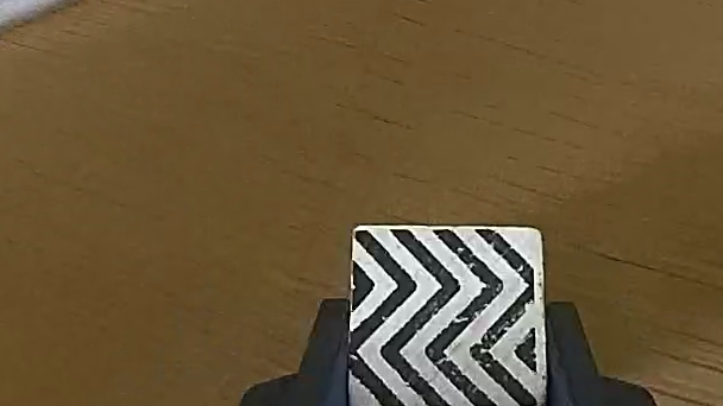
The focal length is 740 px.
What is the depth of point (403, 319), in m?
0.10
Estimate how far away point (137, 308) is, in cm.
14.4
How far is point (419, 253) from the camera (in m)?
0.11
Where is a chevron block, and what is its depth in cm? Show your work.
Pixel: (447, 303)
Edge pixels: (350, 328), (544, 328)
Size in the image = 544 − 350 = 194 px
Actual size ≈ 2.7 cm
Distance = focal length × actual size ÷ size in the image = 740 × 2.7 ÷ 194 = 10.3 cm
